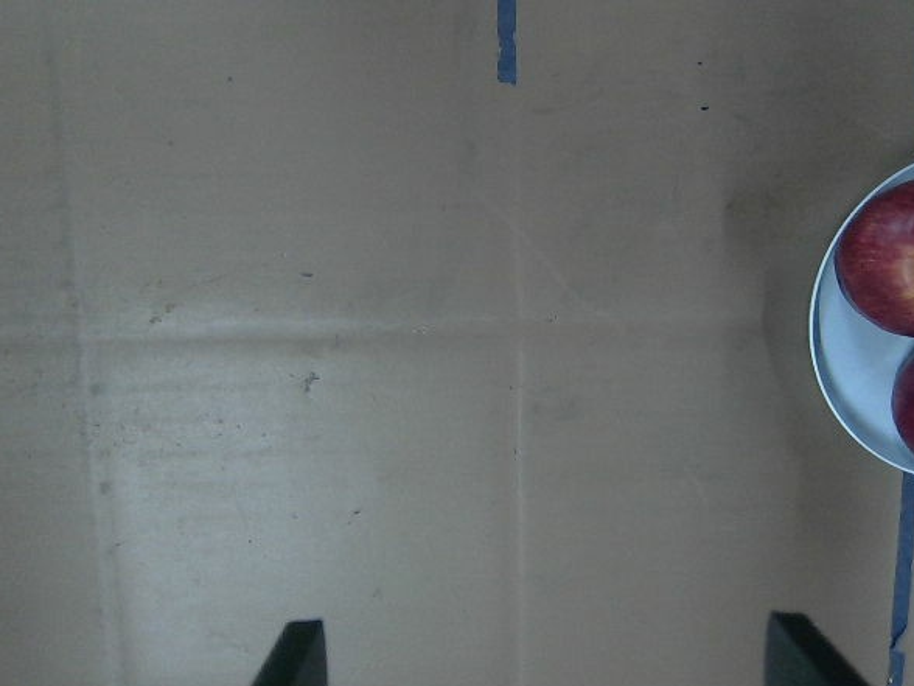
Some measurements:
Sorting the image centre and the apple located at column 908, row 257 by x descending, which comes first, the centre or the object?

the object

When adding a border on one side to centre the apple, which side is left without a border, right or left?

left

